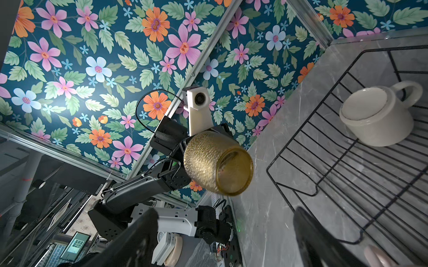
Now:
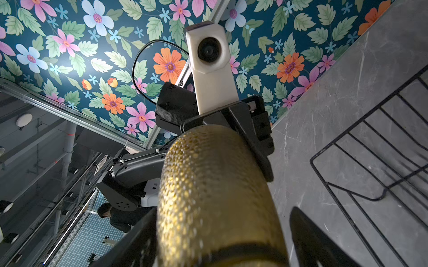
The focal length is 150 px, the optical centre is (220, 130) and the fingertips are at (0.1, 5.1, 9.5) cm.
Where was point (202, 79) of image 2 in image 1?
[195, 113]
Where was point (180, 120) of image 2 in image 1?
[170, 144]
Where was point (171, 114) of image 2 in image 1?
[168, 138]
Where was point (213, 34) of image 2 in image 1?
[202, 91]
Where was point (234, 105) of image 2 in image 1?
[213, 127]
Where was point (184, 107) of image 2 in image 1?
[176, 135]
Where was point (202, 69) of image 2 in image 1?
[196, 107]
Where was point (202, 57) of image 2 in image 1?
[196, 102]
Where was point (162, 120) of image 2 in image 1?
[158, 143]
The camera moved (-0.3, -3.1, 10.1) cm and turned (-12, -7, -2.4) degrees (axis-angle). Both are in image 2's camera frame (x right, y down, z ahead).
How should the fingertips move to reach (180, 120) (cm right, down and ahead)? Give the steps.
Match in image 1: (170, 144)
Lens distortion: small, but non-square pixels can throw off triangulation
Depth by eye ~ 22.7 cm
Right of the camera ~ -6.0 cm
Down from the camera ~ -1.3 cm
Offset = (right, down, depth) - fingertips = (-6.0, -1.3, 22.7) - (0.1, 5.1, 9.5) = (-6.1, -6.4, 13.2) cm
Between the fingers? no
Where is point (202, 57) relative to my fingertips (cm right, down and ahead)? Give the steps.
Match in image 1: (196, 102)
Lens distortion: small, but non-square pixels can throw off triangulation
Depth by eye ~ 13.4 cm
Right of the camera ~ -1.6 cm
Down from the camera ~ -6.0 cm
Offset = (right, down, depth) - fingertips = (-1.6, -6.0, 13.4) - (0.1, 5.1, 9.5) = (-1.7, -11.1, 3.9) cm
Between the fingers? no
